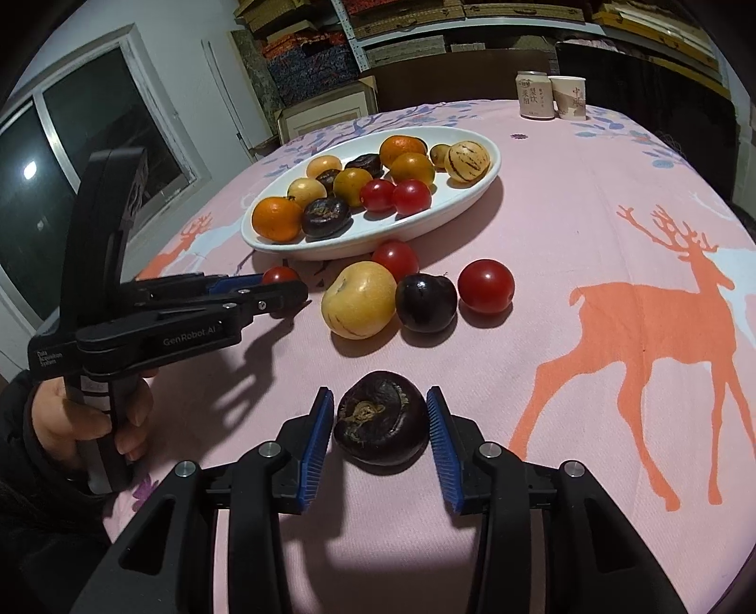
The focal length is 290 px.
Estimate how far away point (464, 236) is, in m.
0.196
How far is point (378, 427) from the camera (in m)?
0.104
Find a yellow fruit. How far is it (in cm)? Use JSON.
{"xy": [358, 305], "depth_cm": 14.2}
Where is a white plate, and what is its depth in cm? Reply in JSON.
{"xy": [452, 201], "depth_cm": 16.5}
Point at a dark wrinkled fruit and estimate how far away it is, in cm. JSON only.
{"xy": [382, 418], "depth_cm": 10.6}
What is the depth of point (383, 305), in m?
0.146
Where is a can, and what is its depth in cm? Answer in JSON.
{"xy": [536, 101], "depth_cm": 32.8}
